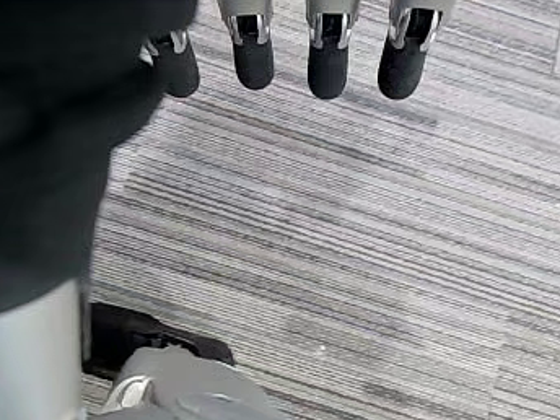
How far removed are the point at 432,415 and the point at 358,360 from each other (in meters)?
0.095

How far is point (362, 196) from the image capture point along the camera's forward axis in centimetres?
59.4

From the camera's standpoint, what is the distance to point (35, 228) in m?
0.069

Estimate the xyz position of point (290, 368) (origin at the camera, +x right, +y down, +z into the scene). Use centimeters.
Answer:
(1.1, 16.7, 55.9)

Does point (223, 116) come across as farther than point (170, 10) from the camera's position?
Yes

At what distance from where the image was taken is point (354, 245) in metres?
0.584

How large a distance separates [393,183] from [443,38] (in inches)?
8.11

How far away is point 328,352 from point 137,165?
29.7 cm

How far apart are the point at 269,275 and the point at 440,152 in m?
0.252

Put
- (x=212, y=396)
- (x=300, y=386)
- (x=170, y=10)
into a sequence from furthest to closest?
1. (x=300, y=386)
2. (x=212, y=396)
3. (x=170, y=10)

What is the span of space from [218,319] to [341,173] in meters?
0.214

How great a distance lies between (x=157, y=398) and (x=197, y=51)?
443mm

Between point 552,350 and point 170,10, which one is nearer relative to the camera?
point 170,10

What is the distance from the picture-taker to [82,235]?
77mm

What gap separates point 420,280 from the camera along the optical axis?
581 mm

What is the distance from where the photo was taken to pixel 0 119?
58 millimetres

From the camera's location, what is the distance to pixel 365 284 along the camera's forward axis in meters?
0.577

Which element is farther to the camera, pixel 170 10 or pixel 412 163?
pixel 412 163

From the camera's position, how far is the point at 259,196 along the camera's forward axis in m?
0.588

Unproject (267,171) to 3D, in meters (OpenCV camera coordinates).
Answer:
(-0.014, -0.045, 0.594)

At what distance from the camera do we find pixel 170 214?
579 millimetres

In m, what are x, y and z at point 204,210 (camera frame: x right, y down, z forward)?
(-0.086, 0.000, 0.582)

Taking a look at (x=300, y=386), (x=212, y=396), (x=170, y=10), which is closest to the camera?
(x=170, y=10)
